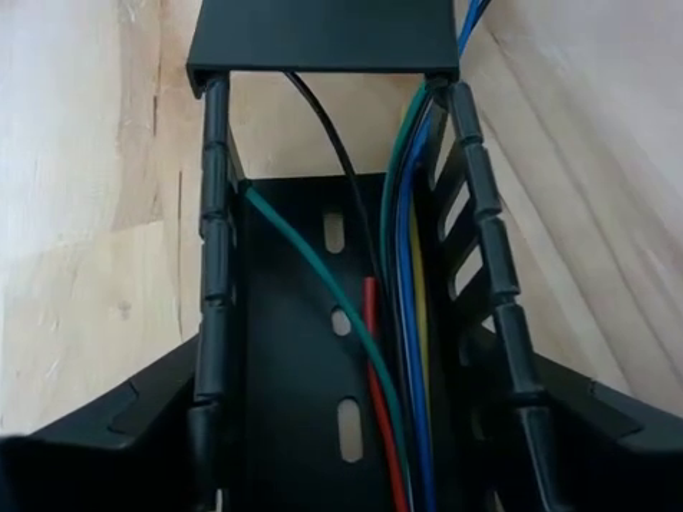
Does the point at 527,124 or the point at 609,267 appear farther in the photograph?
the point at 527,124

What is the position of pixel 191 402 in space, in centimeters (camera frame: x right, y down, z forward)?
(-2.3, 2.2, 6.8)

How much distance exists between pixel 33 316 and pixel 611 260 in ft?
0.525

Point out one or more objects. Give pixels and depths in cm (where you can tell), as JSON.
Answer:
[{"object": "open duct", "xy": [284, 415], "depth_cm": 10.1}, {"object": "coloured cables", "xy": [413, 329]}]

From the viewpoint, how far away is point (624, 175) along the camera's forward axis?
5.67 inches

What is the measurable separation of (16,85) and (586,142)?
0.640ft

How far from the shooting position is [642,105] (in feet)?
0.511

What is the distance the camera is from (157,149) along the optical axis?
0.147m

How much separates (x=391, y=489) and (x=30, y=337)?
0.331 ft

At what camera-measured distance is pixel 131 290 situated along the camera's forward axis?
0.126 meters

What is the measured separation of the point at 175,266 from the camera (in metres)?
0.129

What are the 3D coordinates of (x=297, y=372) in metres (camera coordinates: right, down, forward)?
(-0.010, 0.026, 0.105)

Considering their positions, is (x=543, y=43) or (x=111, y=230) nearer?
(x=111, y=230)

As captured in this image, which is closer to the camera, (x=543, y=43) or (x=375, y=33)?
(x=375, y=33)

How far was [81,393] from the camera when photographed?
0.113 metres

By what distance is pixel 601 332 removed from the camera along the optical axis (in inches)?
4.87

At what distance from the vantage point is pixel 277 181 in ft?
0.420

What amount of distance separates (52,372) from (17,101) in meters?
0.102
